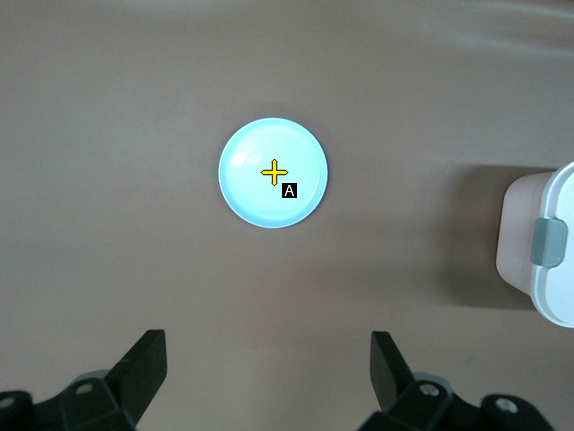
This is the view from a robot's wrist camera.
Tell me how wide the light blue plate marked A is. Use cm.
18.7
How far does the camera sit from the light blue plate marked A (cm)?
60.3
